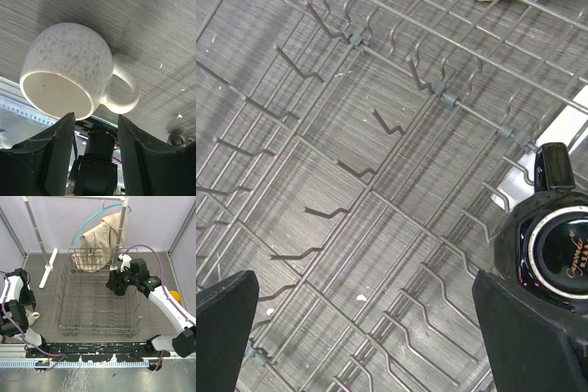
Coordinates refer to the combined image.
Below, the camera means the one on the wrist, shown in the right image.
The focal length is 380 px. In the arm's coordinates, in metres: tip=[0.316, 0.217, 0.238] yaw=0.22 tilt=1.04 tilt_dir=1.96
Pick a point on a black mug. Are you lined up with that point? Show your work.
Black mug: at (569, 252)
Spot straight below the gripper: (433, 285)
Error right in the image ~ 0.087 m
Error up in the image ~ 0.015 m
Image right, in the arm's axes = (cos(yaw), sin(yaw)) = (cos(0.22), sin(0.22)) = (0.976, 0.218)
Image up, in the arm's axes = (-sin(yaw), cos(yaw)) = (-0.218, 0.976)
Move = error right * image right + error up * image up = 0.087 * (0.976, 0.218) + 0.015 * (-0.218, 0.976) = (0.082, 0.034) m
Target = tip + move = (0.316, 0.217) + (0.082, 0.034) = (0.398, 0.251) m
Length of the move = sqrt(0.082**2 + 0.034**2) = 0.089 m
Lined up (within 0.02 m)? 0.089 >= 0.02, so no
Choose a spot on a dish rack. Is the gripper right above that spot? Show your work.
Dish rack: at (384, 119)
Spot straight below the gripper: (433, 285)
Error right in the image ~ -0.044 m
Error up in the image ~ 0.170 m
Image right, in the arm's axes = (cos(yaw), sin(yaw)) = (cos(0.22), sin(0.22)) = (0.976, 0.218)
Image up, in the arm's axes = (-sin(yaw), cos(yaw)) = (-0.218, 0.976)
Move = error right * image right + error up * image up = -0.044 * (0.976, 0.218) + 0.170 * (-0.218, 0.976) = (-0.080, 0.156) m
Target = tip + move = (0.316, 0.217) + (-0.080, 0.156) = (0.236, 0.373) m
Length of the move = sqrt((-0.080)**2 + 0.156**2) = 0.175 m
Lined up (within 0.02 m)? 0.175 >= 0.02, so no
